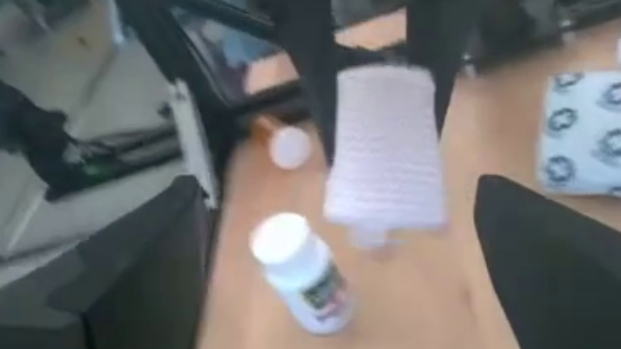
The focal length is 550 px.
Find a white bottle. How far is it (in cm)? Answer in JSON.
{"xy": [301, 272], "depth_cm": 38.7}
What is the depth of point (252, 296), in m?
0.483
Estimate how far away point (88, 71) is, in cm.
358.1
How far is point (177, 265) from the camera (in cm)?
7.9
